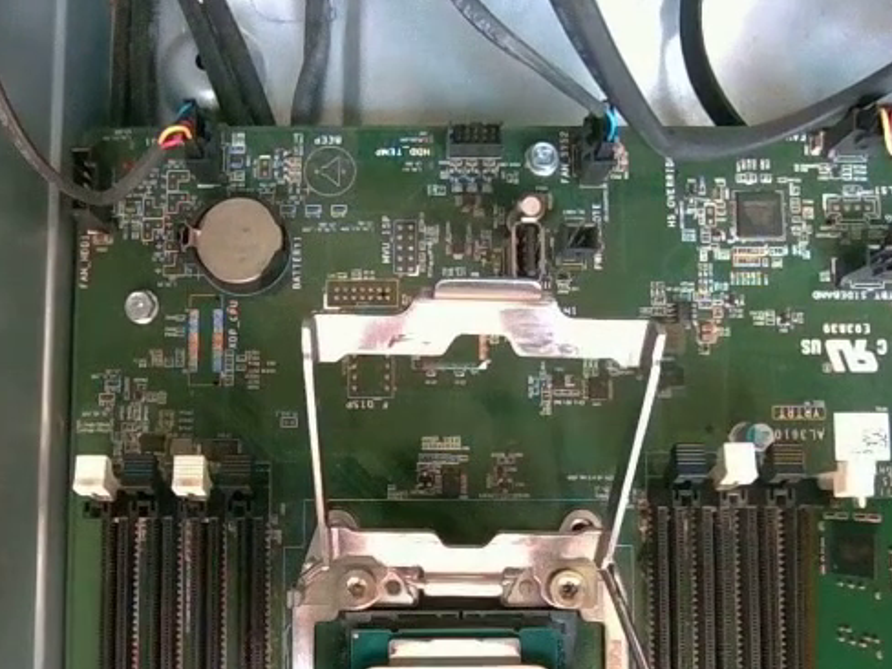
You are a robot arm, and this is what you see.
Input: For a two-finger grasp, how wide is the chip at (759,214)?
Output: Approximately 11 millimetres
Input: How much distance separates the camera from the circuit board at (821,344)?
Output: Approximately 170 millimetres
